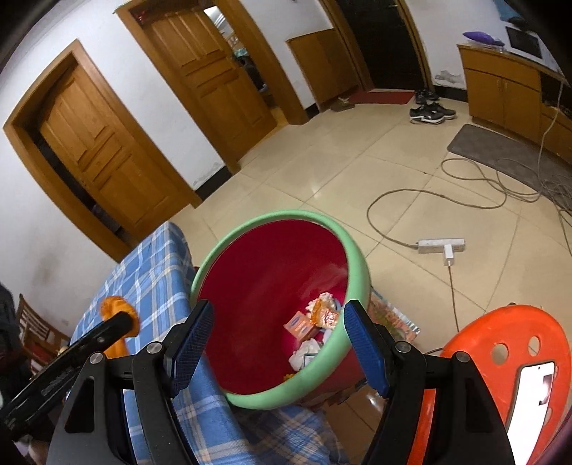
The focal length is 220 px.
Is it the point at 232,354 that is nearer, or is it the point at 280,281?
the point at 232,354

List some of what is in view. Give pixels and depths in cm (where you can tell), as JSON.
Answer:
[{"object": "power strip", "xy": [442, 245], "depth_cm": 61.5}, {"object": "bin", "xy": [354, 257], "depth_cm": 18.9}, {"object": "orange plastic stool", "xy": [501, 357]}, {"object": "small box", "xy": [304, 327], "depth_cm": 39.9}, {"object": "orange bag", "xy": [114, 311], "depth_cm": 15.2}]

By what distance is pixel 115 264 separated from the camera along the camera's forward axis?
63.33 inches

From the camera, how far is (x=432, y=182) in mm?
845

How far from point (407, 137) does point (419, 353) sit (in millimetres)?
1518

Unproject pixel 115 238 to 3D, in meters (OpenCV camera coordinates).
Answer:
(-1.591, -0.061, 1.689)

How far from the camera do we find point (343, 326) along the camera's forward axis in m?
0.153

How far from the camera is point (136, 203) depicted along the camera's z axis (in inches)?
71.08

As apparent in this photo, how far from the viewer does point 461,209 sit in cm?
68.5

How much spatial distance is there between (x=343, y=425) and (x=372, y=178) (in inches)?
43.29

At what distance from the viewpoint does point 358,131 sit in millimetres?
1442

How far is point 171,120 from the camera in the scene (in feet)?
4.543

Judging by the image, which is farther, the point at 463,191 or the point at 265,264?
the point at 463,191

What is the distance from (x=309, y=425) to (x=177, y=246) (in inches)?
14.01

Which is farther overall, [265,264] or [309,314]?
[309,314]

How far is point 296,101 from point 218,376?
230.9 cm

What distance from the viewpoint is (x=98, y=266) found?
1515 mm

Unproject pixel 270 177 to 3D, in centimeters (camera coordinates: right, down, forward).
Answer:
(-7.5, -48.5, 154.8)
